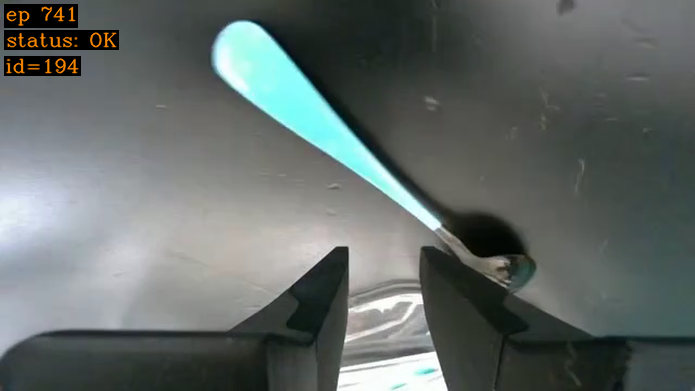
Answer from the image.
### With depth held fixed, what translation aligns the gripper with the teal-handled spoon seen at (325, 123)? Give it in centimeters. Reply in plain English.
Needs 1.8 centimetres to the left and 4.0 centimetres up to point at the teal-handled spoon seen at (325, 123).

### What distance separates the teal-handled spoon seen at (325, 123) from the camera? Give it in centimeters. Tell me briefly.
11.3 centimetres.

